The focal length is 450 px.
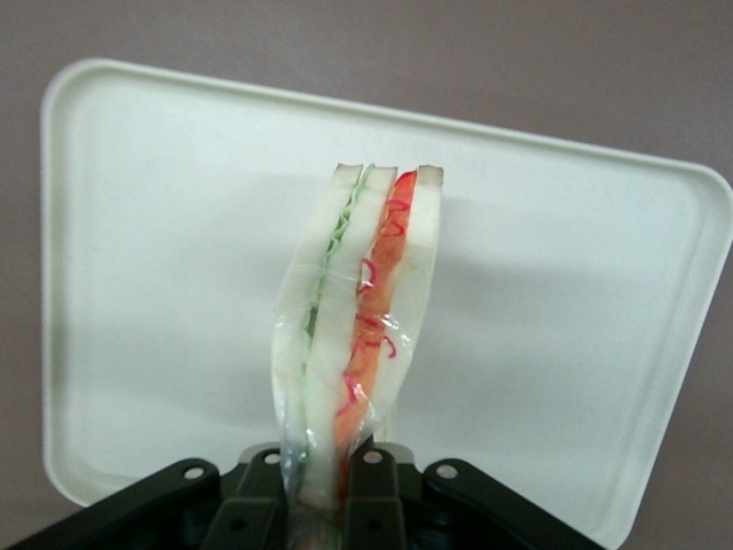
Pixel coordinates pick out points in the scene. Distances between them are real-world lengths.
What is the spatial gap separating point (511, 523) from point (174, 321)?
0.230 meters

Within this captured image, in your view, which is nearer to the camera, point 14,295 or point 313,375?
point 313,375

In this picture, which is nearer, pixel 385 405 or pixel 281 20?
pixel 385 405

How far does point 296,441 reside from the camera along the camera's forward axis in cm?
11.8

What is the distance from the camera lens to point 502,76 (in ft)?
0.786

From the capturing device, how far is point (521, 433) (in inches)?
11.41

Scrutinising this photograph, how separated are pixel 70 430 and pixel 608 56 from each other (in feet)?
1.271

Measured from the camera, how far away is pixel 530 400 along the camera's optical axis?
284 millimetres

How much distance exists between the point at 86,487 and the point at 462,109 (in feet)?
1.084

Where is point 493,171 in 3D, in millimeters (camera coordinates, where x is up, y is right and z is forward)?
(62, 70, 251)

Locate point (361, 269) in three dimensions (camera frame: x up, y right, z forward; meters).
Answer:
(0.004, -0.003, 0.141)

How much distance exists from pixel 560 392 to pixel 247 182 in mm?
231

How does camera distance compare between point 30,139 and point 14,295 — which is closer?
point 30,139

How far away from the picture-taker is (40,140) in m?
0.244

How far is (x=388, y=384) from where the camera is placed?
12.7 cm

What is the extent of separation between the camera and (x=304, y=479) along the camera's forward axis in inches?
4.54

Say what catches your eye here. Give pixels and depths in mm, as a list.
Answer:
- sandwich [357, 332]: 130 mm

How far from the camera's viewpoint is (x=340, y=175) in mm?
176
